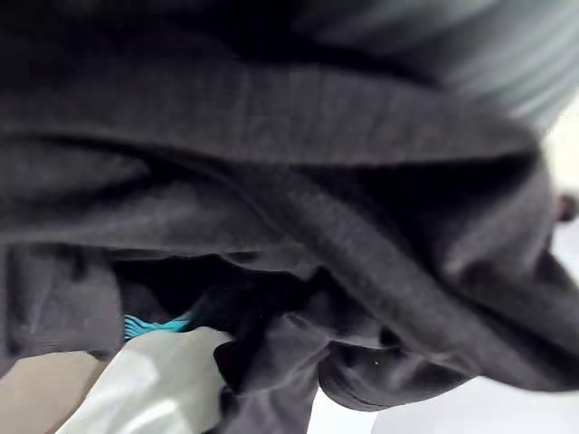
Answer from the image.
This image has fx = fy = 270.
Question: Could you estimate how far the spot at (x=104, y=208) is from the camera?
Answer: 6.4 cm

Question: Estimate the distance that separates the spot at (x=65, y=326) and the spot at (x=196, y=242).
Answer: 10.4 cm

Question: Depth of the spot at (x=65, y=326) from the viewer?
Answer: 12.5 cm

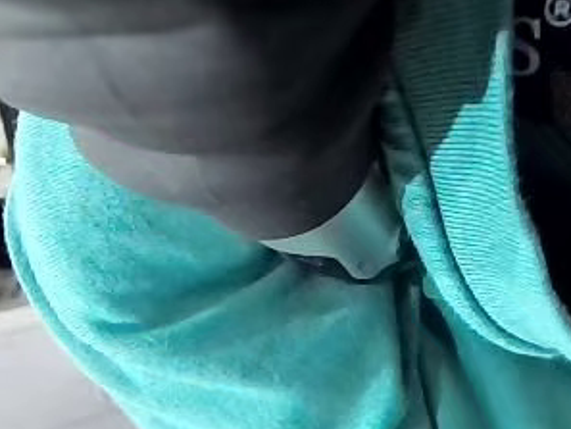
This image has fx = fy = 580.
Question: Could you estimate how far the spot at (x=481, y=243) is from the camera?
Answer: 7.7 cm

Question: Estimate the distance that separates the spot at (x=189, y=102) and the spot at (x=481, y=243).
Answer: 4.3 cm

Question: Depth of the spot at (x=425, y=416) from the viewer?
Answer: 11.0 cm

